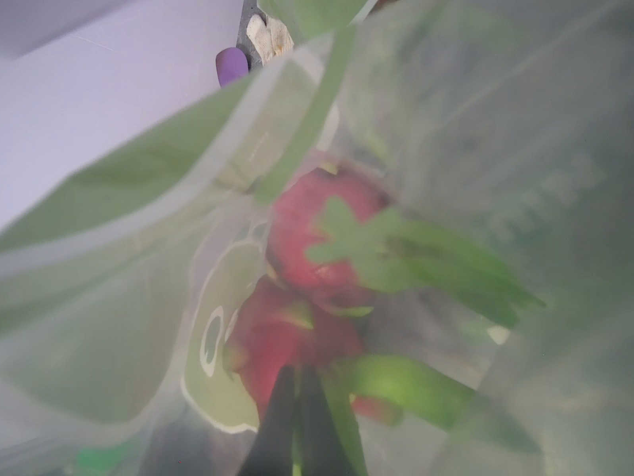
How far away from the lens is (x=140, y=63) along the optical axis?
38.6 centimetres

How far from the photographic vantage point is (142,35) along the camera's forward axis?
0.38 meters

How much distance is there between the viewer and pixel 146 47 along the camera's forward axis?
0.38m

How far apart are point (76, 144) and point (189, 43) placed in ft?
0.76

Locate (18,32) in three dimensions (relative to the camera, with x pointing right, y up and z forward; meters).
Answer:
(-0.379, 0.242, 0.299)

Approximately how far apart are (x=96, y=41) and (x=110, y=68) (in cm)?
3.3

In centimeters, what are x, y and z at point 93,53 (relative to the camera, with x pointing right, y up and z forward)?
(-32.2, 24.7, 34.9)

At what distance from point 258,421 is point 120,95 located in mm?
487

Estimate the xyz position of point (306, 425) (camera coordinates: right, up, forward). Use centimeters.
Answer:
(-0.3, -4.4, 6.8)

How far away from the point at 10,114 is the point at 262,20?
1.176ft

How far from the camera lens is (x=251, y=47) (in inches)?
14.93

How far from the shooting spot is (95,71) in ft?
1.17

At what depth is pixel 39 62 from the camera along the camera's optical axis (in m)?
0.32

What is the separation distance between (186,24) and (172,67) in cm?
6.4

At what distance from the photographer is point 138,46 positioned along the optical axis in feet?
1.24

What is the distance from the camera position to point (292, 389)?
0.08 metres

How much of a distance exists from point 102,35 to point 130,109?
0.09m

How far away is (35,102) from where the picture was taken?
1.075 ft
